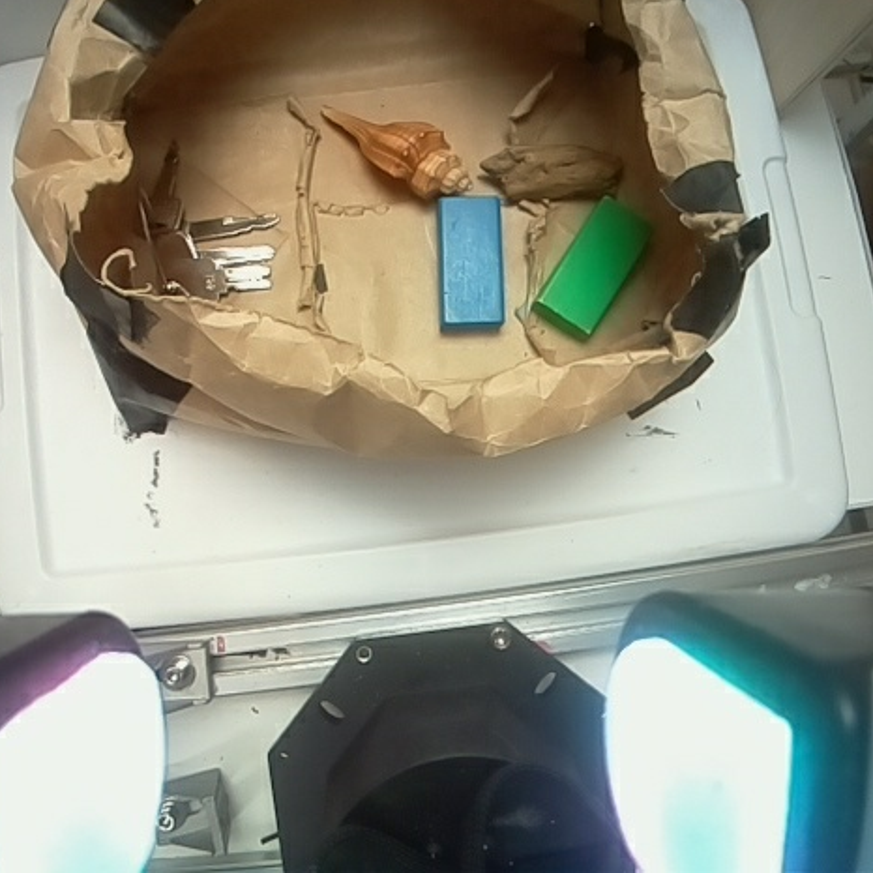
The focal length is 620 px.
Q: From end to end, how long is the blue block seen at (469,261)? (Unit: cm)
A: 6.4
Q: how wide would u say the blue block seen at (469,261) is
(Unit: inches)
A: 1.2
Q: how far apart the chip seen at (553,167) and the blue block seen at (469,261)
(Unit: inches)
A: 2.4
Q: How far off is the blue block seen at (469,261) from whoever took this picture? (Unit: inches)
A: 11.4
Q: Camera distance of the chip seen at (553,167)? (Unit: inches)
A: 11.4
